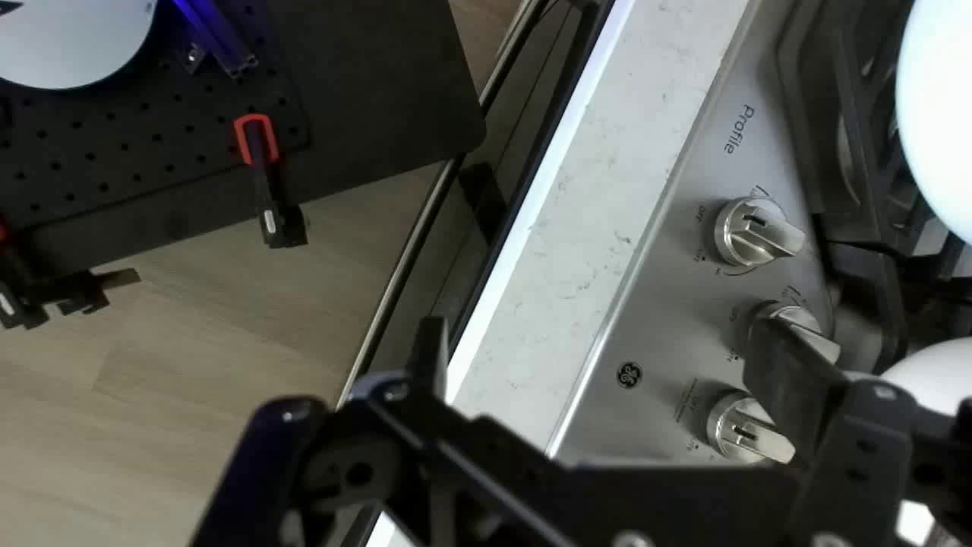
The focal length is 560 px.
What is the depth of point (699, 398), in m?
0.36
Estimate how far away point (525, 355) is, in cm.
34.0
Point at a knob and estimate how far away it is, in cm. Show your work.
Location: (759, 231)
Opposite edges: (743, 197), (764, 264)
Size in pixels = sqrt((764 - 743)**2 + (264 - 197)**2) = 70 px
Actual size ~ 4.3 cm
Distance = focal length * actual size / size in pixels = 560 * 4.3 / 70 = 34.4 cm
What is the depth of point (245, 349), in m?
1.12
